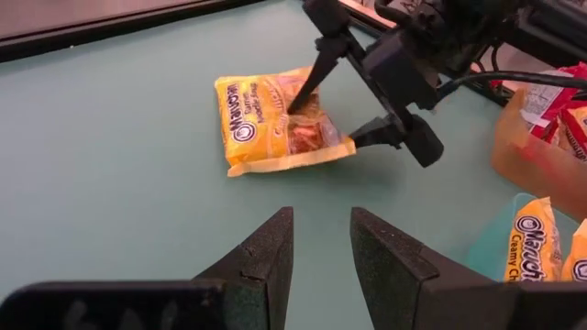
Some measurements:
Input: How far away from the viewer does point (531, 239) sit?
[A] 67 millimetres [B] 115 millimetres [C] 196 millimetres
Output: [C] 196 millimetres
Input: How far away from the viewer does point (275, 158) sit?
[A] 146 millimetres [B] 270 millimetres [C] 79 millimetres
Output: [B] 270 millimetres
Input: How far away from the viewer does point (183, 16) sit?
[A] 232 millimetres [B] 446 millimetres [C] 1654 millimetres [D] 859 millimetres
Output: [B] 446 millimetres
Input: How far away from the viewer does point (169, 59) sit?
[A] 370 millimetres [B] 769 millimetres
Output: [A] 370 millimetres
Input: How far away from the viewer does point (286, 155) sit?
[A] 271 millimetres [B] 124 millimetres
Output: [A] 271 millimetres
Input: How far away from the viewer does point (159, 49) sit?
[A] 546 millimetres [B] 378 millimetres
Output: [B] 378 millimetres
